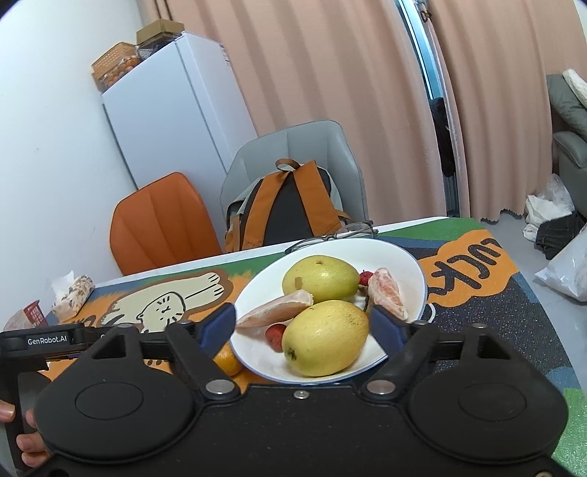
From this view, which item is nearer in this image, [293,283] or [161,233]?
[293,283]

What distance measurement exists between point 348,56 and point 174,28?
0.860 m

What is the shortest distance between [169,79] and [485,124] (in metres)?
1.559

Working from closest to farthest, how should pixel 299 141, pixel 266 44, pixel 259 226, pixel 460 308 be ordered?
pixel 460 308
pixel 259 226
pixel 299 141
pixel 266 44

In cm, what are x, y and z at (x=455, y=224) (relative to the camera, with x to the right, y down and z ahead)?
(22.8, -2.6, 36.0)

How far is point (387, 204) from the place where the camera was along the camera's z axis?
1490 mm

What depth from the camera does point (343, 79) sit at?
1202 millimetres

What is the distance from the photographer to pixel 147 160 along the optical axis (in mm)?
1055

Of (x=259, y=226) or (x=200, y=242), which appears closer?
(x=259, y=226)

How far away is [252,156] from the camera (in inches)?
33.52

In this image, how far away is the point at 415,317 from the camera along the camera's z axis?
0.206 meters

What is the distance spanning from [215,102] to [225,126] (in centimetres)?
11.1

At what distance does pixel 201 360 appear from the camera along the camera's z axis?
0.223 feet

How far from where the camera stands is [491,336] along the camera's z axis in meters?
0.074

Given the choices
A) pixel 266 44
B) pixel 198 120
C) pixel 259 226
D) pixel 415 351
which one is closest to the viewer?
pixel 415 351

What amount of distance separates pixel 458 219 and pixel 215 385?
410mm

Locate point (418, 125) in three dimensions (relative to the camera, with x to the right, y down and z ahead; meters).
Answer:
(0.608, -0.611, 1.249)

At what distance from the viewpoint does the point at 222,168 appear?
41.48 inches

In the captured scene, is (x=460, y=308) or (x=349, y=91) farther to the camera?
(x=349, y=91)

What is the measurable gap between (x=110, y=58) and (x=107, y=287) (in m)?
1.059

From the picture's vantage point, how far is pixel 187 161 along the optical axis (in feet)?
3.431

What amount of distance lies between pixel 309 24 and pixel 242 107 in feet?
1.887

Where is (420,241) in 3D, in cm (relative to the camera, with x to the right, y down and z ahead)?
(16.5, -0.1, 35.5)
